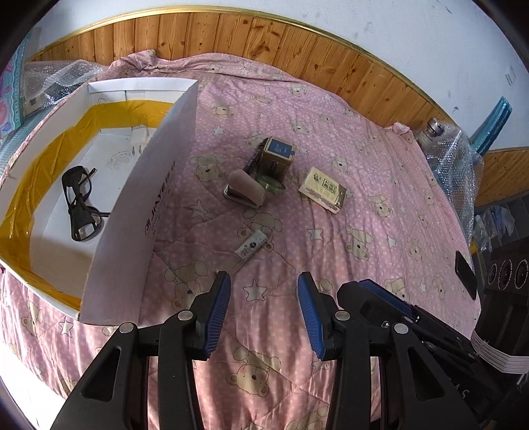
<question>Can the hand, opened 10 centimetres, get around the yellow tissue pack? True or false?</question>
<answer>true</answer>
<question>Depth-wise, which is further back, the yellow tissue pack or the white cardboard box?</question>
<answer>the yellow tissue pack</answer>
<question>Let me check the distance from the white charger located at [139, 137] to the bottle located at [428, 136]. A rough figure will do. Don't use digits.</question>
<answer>eighty-three centimetres</answer>
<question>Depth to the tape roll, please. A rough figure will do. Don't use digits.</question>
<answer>twenty-nine centimetres</answer>
